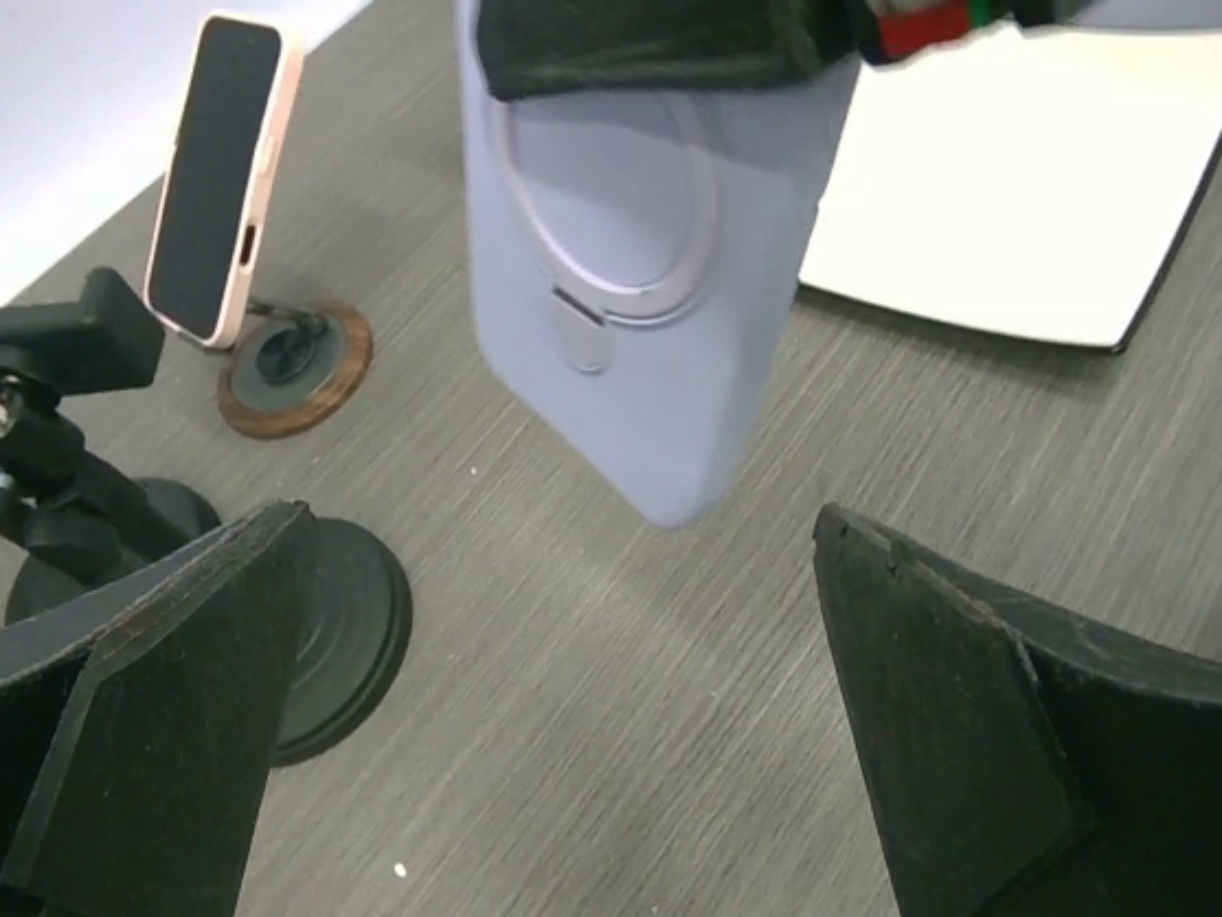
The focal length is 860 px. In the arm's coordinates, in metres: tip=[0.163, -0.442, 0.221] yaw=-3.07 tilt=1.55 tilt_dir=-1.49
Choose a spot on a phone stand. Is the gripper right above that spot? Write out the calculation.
Phone stand: at (303, 360)
Spot straight below the gripper: (708, 812)
Offset right in the image ≈ -0.194 m
Offset up in the image ≈ 0.239 m
Image right, in the arm's axes = (cos(yaw), sin(yaw)) = (cos(-3.07), sin(-3.07)) = (-0.997, -0.072)
Image up, in the arm's axes = (-sin(yaw), cos(yaw)) = (0.072, -0.997)
Move = offset right * image right + offset up * image up = -0.194 * (-0.997, -0.072) + 0.239 * (0.072, -0.997) = (0.211, -0.224) m
Goal = tip + move = (0.163, -0.442) + (0.211, -0.224) = (0.374, -0.666) m
Distance to move = sqrt(0.211^2 + (-0.224)^2) = 0.308 m
Lined up (within 0.02 m)? 0.308 >= 0.02, so no
